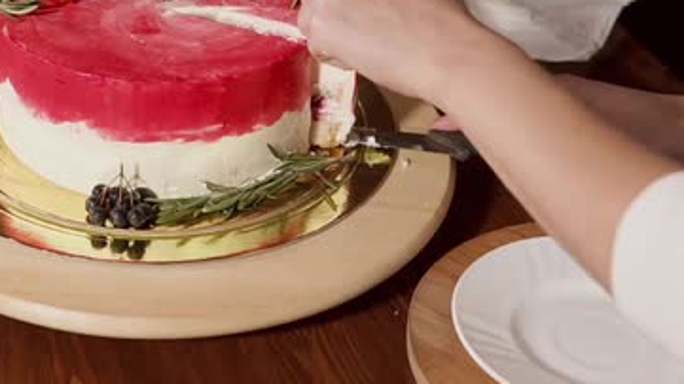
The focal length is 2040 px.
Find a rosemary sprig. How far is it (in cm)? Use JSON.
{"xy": [262, 188], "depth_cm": 104.4}
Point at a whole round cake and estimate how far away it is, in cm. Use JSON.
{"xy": [156, 63], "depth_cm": 105.0}
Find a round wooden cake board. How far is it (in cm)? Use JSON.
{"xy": [137, 284], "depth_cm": 98.7}
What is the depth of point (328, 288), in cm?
98.2
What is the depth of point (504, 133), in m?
0.887
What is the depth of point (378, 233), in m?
1.019
